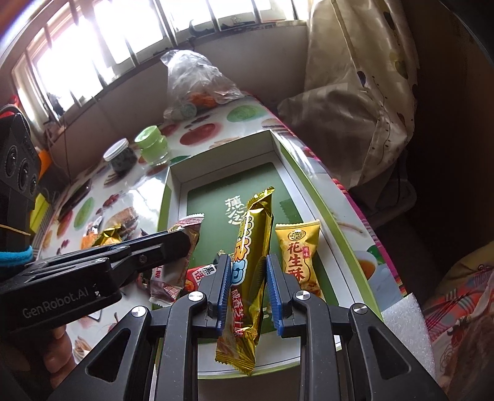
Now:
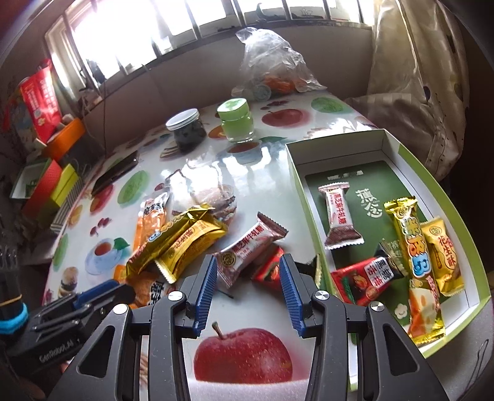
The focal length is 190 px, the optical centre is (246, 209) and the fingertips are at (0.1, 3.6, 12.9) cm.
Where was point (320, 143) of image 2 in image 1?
[201, 159]
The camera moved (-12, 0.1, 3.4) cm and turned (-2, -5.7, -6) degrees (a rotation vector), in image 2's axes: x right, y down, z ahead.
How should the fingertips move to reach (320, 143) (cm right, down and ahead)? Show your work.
Match in image 1: (201, 159)
Lens distortion: too large to triangulate
Depth: about 21.1 cm
Right of the camera: about 9.1 cm
Down from the camera: about -8.1 cm
Offset = (right, down, depth) - fingertips = (9.1, -8.1, 21.1) - (0.1, 3.6, 12.9) = (9.0, -11.7, 8.2) cm
Between the fingers? no
